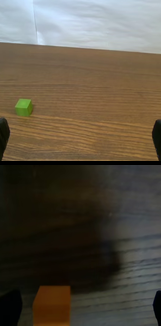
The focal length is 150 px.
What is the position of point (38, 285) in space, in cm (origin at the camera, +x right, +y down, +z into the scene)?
(-3.6, 3.4, 12.3)

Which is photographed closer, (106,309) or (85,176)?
(85,176)

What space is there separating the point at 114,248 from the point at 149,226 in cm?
3.6

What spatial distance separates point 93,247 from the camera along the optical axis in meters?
0.121

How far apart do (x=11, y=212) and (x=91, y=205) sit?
6.1 centimetres

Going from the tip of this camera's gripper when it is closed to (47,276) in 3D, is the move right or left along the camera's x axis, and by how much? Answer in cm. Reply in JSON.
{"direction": "left", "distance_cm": 3.1}

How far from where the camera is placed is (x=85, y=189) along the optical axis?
0.367 feet

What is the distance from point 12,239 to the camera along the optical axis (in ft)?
0.377

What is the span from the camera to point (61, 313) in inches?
3.86

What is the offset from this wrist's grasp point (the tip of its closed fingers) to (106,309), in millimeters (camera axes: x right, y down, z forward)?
(20, 23, 36)

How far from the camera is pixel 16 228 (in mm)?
113

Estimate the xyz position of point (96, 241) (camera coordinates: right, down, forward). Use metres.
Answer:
(0.013, -0.004, 0.120)

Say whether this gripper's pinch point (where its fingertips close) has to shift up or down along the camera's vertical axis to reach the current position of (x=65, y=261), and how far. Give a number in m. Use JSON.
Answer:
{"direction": "up", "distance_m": 0.023}

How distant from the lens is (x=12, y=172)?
0.106m

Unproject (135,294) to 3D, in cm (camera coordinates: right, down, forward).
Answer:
(5.1, 4.5, 13.2)

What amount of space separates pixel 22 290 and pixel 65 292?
3.8cm

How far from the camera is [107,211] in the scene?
0.381 feet

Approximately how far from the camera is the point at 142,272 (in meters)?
0.129

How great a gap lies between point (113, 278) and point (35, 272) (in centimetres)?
6.7

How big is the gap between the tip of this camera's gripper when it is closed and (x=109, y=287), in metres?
0.039

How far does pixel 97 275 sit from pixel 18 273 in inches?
2.58

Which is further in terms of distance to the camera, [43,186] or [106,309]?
[106,309]

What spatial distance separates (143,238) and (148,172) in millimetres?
53

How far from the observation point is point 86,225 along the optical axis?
0.117 m
